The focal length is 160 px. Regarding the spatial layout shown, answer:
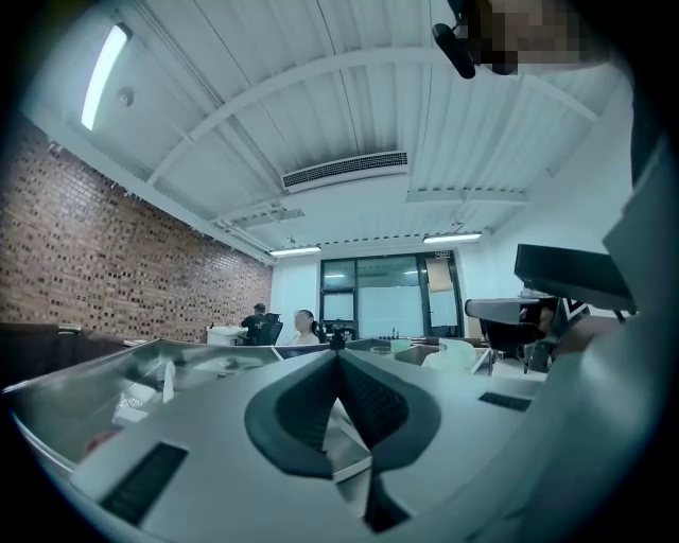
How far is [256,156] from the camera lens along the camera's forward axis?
203.1 centimetres

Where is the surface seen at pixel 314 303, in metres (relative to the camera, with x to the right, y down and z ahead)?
(-0.942, 1.175, 5.236)

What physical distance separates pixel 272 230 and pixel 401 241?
393.0 cm

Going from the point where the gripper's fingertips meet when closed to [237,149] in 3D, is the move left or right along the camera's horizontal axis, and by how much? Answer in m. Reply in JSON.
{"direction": "left", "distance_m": 1.628}

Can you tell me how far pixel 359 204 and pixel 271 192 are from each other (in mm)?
1765

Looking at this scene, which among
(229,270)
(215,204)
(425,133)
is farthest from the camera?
(229,270)

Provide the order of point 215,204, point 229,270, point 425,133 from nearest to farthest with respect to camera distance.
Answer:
point 425,133 → point 215,204 → point 229,270

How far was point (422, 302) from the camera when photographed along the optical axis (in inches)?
185.21

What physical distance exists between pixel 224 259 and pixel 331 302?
3594 mm

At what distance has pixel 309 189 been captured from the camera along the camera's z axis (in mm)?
2365

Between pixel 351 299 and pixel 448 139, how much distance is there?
15.627ft

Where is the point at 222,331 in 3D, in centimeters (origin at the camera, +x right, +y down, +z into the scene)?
(-284.6, 148.2, 310.1)

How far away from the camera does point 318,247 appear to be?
4.794 meters

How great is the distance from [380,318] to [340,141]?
4720 millimetres

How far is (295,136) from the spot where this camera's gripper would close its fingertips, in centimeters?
268.2

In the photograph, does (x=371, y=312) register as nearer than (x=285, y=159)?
No

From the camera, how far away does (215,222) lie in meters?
3.193

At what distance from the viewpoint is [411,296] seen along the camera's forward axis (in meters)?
4.864

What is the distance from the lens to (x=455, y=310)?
14.378 ft

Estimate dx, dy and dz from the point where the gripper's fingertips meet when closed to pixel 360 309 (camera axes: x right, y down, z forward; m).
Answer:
(0.568, 1.267, 5.000)

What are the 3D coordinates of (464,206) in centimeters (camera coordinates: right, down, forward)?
(288.8, -149.5, 310.3)

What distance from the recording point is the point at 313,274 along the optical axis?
18.022 feet

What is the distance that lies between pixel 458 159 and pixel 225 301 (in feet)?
20.337

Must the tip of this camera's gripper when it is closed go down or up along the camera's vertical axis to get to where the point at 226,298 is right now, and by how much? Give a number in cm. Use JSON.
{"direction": "down", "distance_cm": 78.4}

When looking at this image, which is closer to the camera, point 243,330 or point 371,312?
point 243,330

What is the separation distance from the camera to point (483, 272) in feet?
13.548

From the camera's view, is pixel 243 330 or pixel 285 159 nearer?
pixel 285 159
